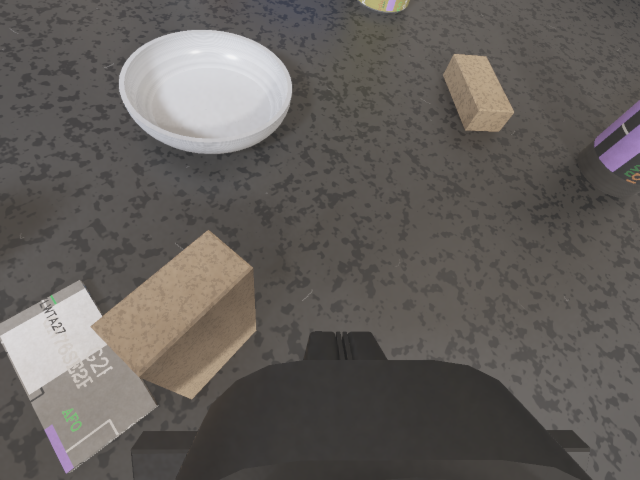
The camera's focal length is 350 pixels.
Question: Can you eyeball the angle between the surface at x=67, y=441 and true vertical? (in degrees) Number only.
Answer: 90

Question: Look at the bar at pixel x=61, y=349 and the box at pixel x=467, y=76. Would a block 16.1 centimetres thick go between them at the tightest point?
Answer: Yep

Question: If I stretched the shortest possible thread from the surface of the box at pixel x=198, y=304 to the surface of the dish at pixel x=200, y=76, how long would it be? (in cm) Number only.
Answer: 8.3

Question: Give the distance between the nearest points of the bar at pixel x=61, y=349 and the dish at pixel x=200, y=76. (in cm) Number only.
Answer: 8.1

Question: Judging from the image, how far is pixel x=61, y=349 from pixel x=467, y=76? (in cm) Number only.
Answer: 29.1

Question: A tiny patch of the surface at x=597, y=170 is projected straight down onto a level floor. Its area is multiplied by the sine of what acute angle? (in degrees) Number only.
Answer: 0

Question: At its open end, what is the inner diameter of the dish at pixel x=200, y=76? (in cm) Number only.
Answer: 9.3

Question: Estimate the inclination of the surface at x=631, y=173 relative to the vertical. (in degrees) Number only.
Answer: 0

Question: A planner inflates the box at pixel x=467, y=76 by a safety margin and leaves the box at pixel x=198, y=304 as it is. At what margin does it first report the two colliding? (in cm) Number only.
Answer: 20.3

